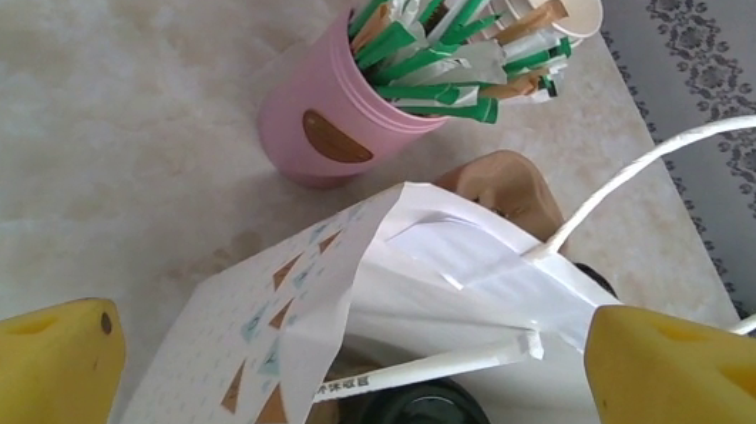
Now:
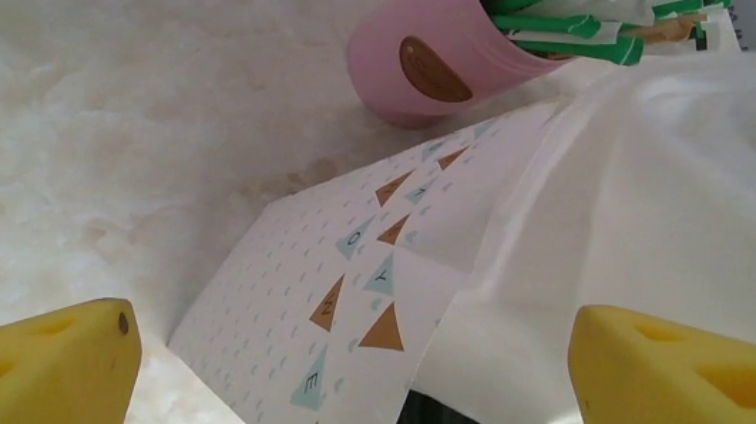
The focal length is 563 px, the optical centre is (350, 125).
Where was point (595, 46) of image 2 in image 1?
[460, 108]
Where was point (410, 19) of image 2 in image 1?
[308, 93]
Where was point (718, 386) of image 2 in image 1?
on the gripper
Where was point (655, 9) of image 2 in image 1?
[508, 67]
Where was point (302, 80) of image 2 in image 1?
[217, 159]
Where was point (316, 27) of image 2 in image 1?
[226, 107]
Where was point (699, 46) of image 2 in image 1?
[551, 93]
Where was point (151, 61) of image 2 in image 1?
[66, 163]
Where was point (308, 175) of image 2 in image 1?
[233, 249]
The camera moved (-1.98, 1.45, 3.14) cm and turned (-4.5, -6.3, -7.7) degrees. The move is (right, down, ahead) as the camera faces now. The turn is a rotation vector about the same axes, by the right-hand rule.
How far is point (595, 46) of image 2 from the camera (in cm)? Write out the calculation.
Match in image 1: (460, 108)
Lens distortion: small
Without the rotation = (460, 108) rotated by (4.5, 6.3, 7.7) degrees = (531, 82)
Disparity in x = 531 − 595 = -64 px
Pixels from centre = 531 − 350 = 181 px
Depth = (focal length × move right − pixels from centre × move ahead) / disparity = (563 × (-1.98) − 181 × 3.14) / (-64) = (-1114.74 − 568.34) / (-64) = -1683.08 / (-64) = 26.3 cm
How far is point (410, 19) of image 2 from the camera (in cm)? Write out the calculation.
Match in image 1: (308, 93)
Lens distortion: small
Without the rotation = (308, 93) rotated by (4.5, 6.3, 7.7) degrees = (377, 47)
Disparity in x = 377 − 410 = -33 px
Pixels from centre = 377 − 350 = 27 px
Depth = (focal length × move right − pixels from centre × move ahead) / disparity = (563 × (-1.98) − 27 × 3.14) / (-33) = (-1114.74 − 84.78) / (-33) = -1199.52 / (-33) = 36.3 cm
